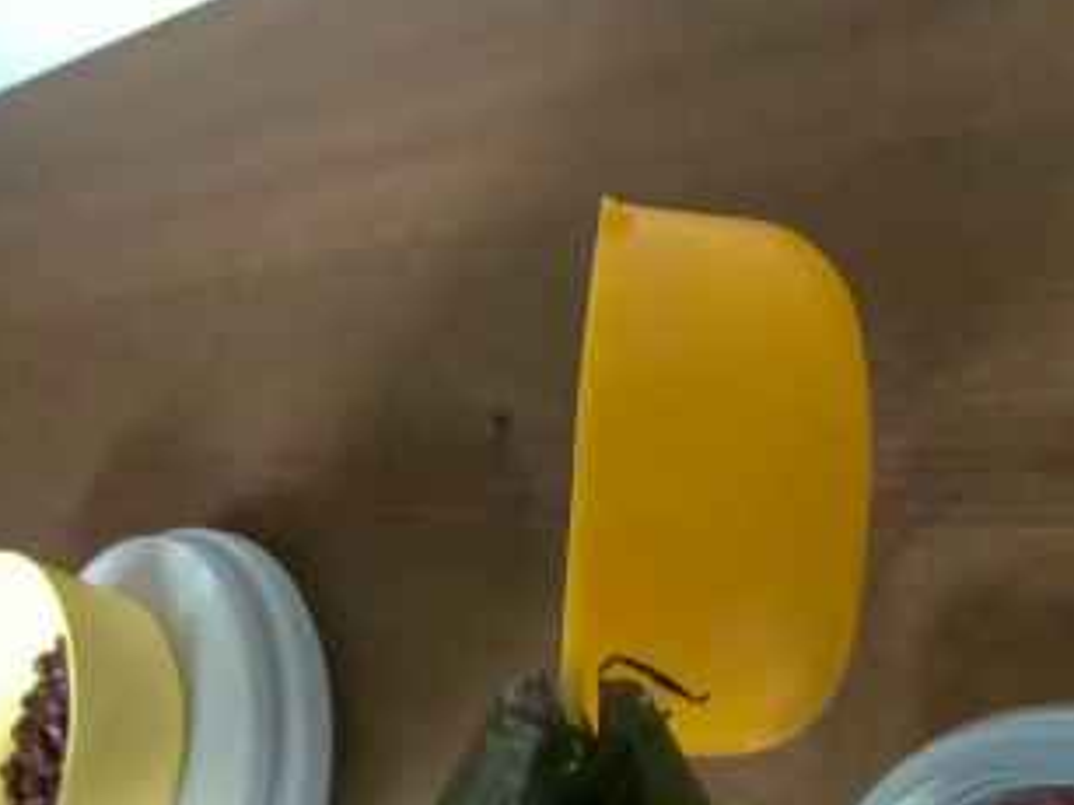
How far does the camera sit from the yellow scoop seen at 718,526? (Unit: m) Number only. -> 0.107
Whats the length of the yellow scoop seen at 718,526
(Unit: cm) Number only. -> 5.5
